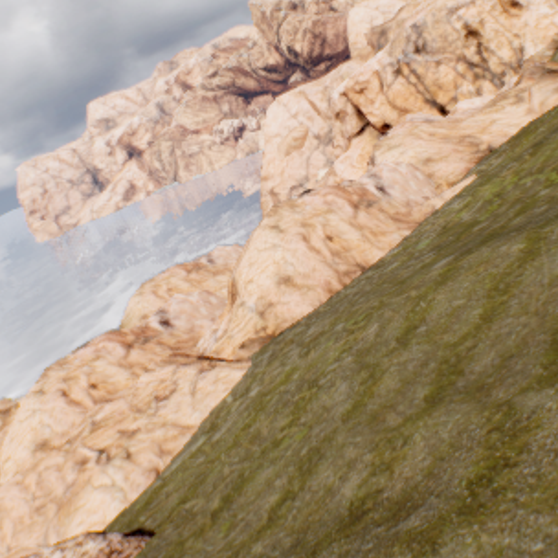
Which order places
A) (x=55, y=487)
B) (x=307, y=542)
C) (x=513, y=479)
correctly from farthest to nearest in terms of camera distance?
(x=55, y=487) → (x=307, y=542) → (x=513, y=479)

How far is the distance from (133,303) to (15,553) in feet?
121

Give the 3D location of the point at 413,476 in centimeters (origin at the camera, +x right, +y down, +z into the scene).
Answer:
(236, 332, 1077)

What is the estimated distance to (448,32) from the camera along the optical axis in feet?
209

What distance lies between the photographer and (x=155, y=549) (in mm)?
17599

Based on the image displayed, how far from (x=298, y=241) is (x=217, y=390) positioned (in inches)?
405

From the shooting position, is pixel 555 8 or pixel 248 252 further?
pixel 555 8

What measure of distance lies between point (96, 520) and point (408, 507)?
1673cm

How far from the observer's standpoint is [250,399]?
76.8ft

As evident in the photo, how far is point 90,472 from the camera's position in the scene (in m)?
24.8

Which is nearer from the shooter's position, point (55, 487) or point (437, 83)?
point (55, 487)

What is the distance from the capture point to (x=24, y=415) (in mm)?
33850

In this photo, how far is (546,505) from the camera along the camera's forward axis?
24.4ft

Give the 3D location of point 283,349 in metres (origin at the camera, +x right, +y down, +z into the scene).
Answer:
(0.22, 2.84, 26.07)

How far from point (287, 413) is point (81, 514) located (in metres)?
9.83

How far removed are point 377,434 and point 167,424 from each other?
1461 cm

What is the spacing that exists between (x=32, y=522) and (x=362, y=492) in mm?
17617

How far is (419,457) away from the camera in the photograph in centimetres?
1120

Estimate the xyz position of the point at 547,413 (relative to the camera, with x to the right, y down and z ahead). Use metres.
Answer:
(4.07, 1.96, 9.15)

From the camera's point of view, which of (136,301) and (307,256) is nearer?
(307,256)

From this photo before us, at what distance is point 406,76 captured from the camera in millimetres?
67264

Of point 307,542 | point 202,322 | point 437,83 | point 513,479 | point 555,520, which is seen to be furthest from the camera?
point 437,83

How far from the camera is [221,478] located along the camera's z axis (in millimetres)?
18845
